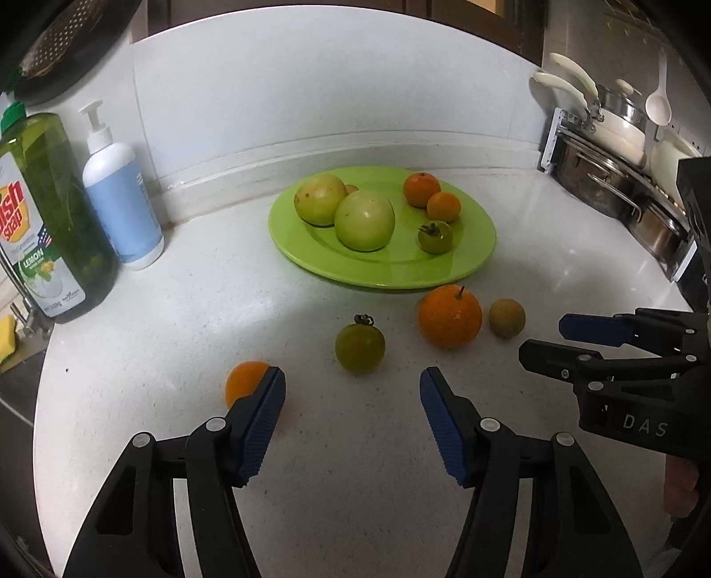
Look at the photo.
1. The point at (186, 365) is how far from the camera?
0.159 m
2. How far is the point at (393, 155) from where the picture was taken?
0.345 m
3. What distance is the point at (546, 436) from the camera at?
0.124 m
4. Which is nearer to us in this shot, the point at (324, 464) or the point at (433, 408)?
the point at (433, 408)
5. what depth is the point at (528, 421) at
0.133 m
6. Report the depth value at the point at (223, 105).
0.223 m
